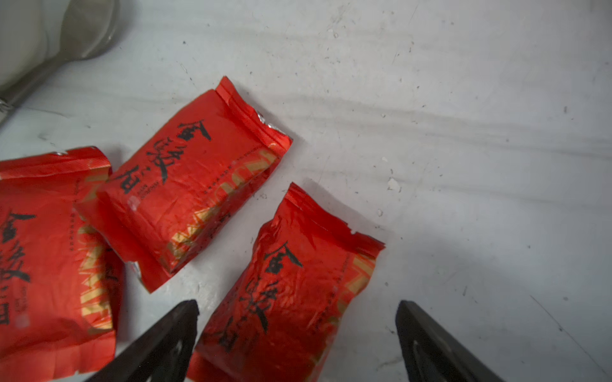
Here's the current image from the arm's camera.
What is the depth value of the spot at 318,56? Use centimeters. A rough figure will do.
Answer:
Around 14 cm.
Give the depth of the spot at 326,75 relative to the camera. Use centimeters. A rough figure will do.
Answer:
The depth is 14 cm.
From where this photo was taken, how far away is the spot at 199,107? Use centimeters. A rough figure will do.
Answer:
It's 11 cm away.
